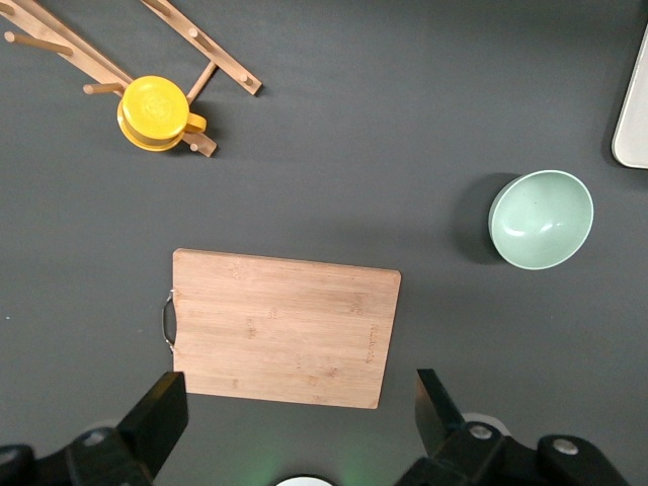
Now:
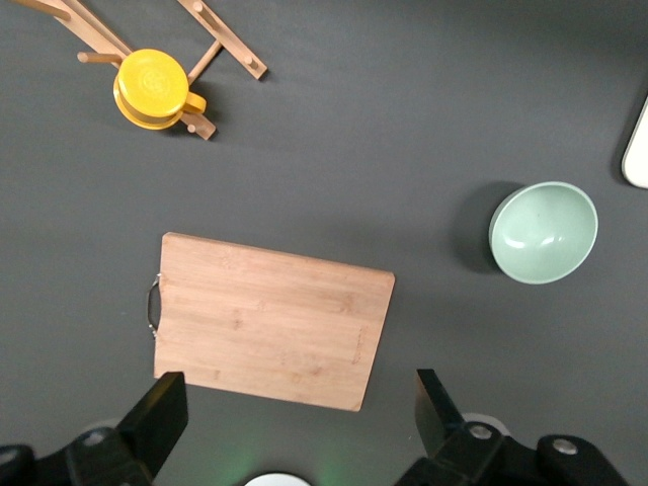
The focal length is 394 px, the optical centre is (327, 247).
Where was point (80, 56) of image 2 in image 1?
[86, 88]
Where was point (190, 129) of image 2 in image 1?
[193, 147]
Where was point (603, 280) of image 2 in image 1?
[605, 261]
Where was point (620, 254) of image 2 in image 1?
[618, 234]
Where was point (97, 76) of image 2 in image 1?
[101, 105]
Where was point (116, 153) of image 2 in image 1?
[123, 176]
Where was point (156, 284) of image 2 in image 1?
[170, 299]
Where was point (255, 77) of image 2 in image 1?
[251, 93]
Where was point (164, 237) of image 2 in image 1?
[175, 253]
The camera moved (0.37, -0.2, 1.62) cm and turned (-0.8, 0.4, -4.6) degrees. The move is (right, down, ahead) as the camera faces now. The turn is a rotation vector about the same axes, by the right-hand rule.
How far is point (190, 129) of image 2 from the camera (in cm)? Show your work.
Match in image 1: (193, 147)
Lens distortion: small
With the camera's turn undone = (193, 147) rotated by (0.8, -0.4, 4.6) degrees = (198, 130)
Parallax in x = 198 - 190 = 8 px, too small to triangulate
Depth: about 45.8 cm
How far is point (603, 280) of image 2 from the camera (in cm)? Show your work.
Match in image 1: (605, 261)
Lens distortion: small
With the camera's turn undone = (605, 261) rotated by (0.8, -0.4, 4.6) degrees = (599, 277)
Parallax in x = 599 - 603 = -4 px, too small to triangulate
Depth: about 57.3 cm
